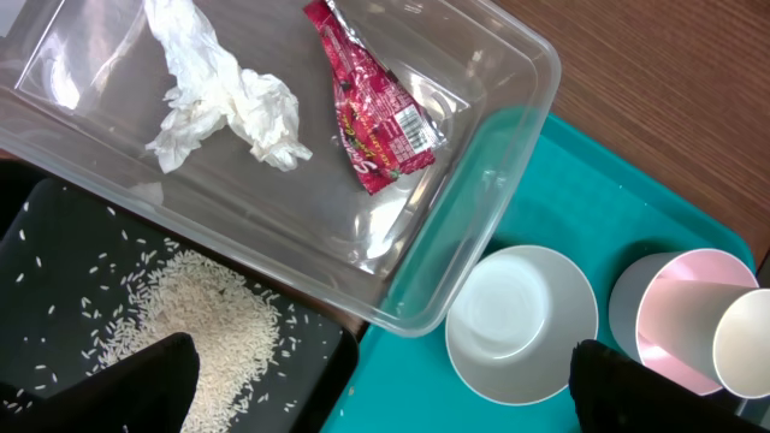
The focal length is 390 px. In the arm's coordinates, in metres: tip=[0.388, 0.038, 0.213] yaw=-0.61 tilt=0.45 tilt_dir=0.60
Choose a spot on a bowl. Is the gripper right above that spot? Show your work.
Bowl: at (522, 316)
Going straight down, the gripper lands at: (336, 249)
Offset right in the picture ≈ 0.157 m
Offset up in the picture ≈ -0.059 m
Picture right, in the arm's axes = (cos(yaw), sin(yaw)) = (cos(-0.61), sin(-0.61)) = (0.820, -0.573)
Picture up, in the arm's axes = (-sin(yaw), cos(yaw)) = (0.573, 0.820)
Move = offset right * picture right + offset up * picture up = 0.157 * (0.820, -0.573) + (-0.059) * (0.573, 0.820) = (0.095, -0.138) m
Target = tip + move = (0.388, 0.038) + (0.095, -0.138) = (0.483, -0.100) m
Distance to move = sqrt(0.095^2 + (-0.138)^2) = 0.168 m
Lined up (within 0.02 m)? 0.168 >= 0.02, so no
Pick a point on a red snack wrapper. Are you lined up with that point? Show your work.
Red snack wrapper: at (389, 132)
Going straight down, the gripper lands at: (336, 249)
Offset right in the picture ≈ 0.035 m
Offset up in the picture ≈ 0.088 m
Picture right, in the arm's axes = (cos(yaw), sin(yaw)) = (cos(-0.61), sin(-0.61)) = (0.820, -0.573)
Picture up, in the arm's axes = (-sin(yaw), cos(yaw)) = (0.573, 0.820)
Move = offset right * picture right + offset up * picture up = 0.035 * (0.820, -0.573) + 0.088 * (0.573, 0.820) = (0.079, 0.052) m
Target = tip + move = (0.388, 0.038) + (0.079, 0.052) = (0.467, 0.090) m
Distance to move = sqrt(0.079^2 + 0.052^2) = 0.095 m
Lined up (within 0.02 m)? 0.095 >= 0.02, so no
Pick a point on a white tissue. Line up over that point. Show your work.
White tissue: at (223, 95)
Going straight down, the gripper lands at: (336, 249)
Offset right in the picture ≈ -0.073 m
Offset up in the picture ≈ 0.101 m
Picture right, in the arm's axes = (cos(yaw), sin(yaw)) = (cos(-0.61), sin(-0.61)) = (0.820, -0.573)
Picture up, in the arm's axes = (-sin(yaw), cos(yaw)) = (0.573, 0.820)
Move = offset right * picture right + offset up * picture up = -0.073 * (0.820, -0.573) + 0.101 * (0.573, 0.820) = (-0.002, 0.125) m
Target = tip + move = (0.388, 0.038) + (-0.002, 0.125) = (0.386, 0.163) m
Distance to move = sqrt((-0.002)^2 + 0.125^2) = 0.125 m
Lined up before moving (within 0.02 m)? 0.125 >= 0.02, so no
